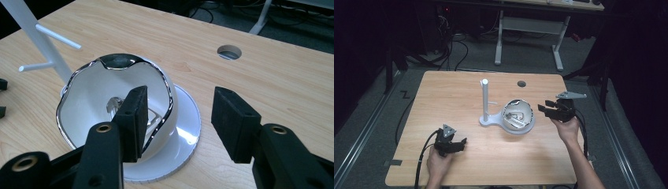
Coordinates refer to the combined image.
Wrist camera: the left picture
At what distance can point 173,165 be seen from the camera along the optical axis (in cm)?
21.5

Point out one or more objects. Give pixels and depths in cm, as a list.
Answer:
- white stand (185,130): 24.4 cm
- white bowl (99,97): 24.3 cm

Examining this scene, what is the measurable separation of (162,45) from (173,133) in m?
0.218

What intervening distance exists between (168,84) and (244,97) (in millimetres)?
164

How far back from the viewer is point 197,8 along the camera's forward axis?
1680 mm

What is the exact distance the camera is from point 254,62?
1.100ft

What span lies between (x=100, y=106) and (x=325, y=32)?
1850mm

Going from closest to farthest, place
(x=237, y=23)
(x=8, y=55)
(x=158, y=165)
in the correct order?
(x=158, y=165), (x=8, y=55), (x=237, y=23)

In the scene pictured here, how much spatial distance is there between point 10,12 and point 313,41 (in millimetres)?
1767

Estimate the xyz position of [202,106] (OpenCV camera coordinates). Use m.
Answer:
(0.058, 0.020, 0.282)

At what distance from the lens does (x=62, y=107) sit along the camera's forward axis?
19.4 centimetres

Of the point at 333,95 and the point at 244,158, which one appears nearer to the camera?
the point at 244,158

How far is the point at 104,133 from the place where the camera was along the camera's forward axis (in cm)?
6.6

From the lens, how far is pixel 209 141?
0.805 feet

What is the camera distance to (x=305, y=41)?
133.2cm

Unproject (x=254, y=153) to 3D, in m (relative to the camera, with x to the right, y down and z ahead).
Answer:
(0.039, 0.026, 0.074)

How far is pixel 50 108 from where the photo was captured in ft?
0.992

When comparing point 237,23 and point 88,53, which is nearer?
point 88,53
